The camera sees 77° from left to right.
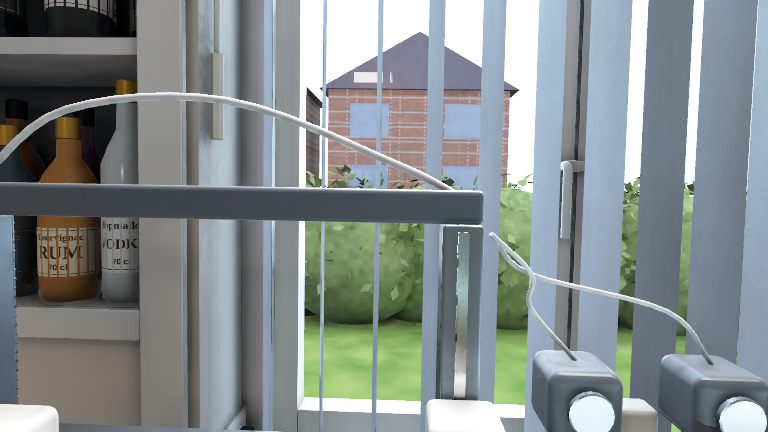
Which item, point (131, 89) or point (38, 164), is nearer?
point (131, 89)

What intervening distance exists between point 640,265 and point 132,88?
74.6 cm

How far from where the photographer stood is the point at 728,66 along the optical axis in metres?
0.634

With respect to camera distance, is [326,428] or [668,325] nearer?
[668,325]

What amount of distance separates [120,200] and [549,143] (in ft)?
1.696

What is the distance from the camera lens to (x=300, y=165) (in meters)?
0.783

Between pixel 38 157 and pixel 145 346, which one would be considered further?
pixel 38 157

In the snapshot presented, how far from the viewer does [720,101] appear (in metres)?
0.646

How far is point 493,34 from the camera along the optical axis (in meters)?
0.654

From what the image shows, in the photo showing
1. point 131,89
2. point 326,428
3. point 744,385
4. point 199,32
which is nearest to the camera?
point 744,385

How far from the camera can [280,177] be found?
77.7 cm

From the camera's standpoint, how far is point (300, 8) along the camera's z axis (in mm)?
762

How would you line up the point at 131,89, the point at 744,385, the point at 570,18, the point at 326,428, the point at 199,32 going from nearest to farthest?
the point at 744,385 < the point at 199,32 < the point at 131,89 < the point at 570,18 < the point at 326,428

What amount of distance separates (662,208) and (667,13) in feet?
0.849

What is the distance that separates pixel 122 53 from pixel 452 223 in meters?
0.506

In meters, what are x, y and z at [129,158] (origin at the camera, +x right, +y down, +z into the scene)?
(-0.338, -0.076, 0.642)

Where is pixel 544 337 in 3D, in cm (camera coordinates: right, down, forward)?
(21.8, 16.5, 65.8)

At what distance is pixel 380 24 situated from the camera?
0.676m

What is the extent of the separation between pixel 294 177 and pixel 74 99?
407 millimetres

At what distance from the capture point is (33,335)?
622 millimetres

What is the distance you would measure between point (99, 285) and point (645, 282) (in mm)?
771

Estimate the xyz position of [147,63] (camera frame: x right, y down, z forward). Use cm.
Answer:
(-29.2, -18.8, 59.6)

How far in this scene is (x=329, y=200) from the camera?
0.354 meters
